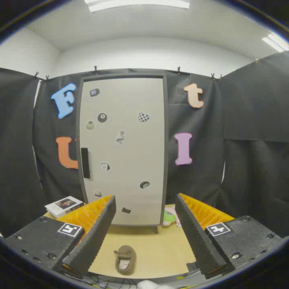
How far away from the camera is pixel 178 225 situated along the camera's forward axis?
2.215 feet

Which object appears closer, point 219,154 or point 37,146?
point 37,146

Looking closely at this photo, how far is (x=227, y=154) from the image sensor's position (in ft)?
3.498

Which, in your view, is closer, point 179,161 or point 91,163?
point 91,163

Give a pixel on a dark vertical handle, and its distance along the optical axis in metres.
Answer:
(85,162), 0.511 metres

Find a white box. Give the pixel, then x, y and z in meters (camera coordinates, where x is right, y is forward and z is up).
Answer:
(63, 206), at (-0.540, 0.668, -0.468)

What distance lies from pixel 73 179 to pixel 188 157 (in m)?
0.991

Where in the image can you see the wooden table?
[162, 248]

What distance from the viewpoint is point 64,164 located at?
93.4cm

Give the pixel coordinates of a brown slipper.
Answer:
(125, 260)

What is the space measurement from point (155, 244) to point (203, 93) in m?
1.422

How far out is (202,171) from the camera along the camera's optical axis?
43.79 inches

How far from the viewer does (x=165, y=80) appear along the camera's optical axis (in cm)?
50.9

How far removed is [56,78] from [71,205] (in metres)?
1.349

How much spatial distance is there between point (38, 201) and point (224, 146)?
1.886 meters

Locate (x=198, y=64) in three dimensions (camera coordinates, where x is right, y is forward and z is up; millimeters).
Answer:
(590, 1094, 1006)

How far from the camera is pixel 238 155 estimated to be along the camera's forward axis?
0.924 metres

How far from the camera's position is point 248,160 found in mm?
812

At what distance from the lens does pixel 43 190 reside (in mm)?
907

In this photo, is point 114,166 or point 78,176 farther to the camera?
point 78,176

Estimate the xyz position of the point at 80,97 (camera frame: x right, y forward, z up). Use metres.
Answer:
(-0.280, 0.493, 0.242)

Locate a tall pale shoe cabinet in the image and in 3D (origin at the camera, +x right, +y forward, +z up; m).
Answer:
[122,148], at (-0.089, 0.518, -0.019)
